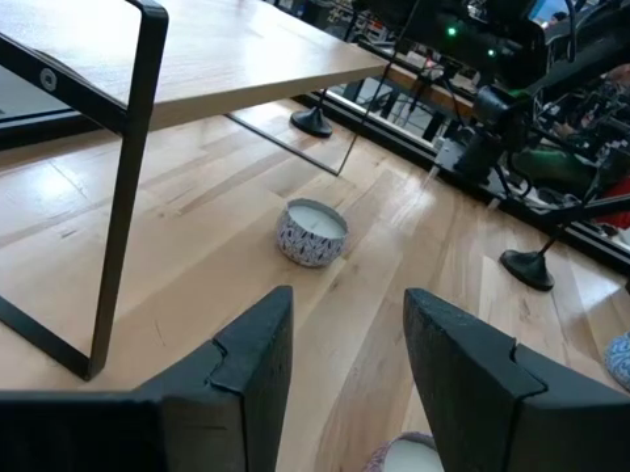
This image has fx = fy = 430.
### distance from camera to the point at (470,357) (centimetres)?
7.0

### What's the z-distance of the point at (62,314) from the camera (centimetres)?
23.6

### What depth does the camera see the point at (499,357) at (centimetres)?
6.9

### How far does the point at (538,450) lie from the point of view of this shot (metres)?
0.053

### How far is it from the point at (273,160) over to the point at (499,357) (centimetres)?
47.0

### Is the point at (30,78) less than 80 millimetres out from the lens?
No.

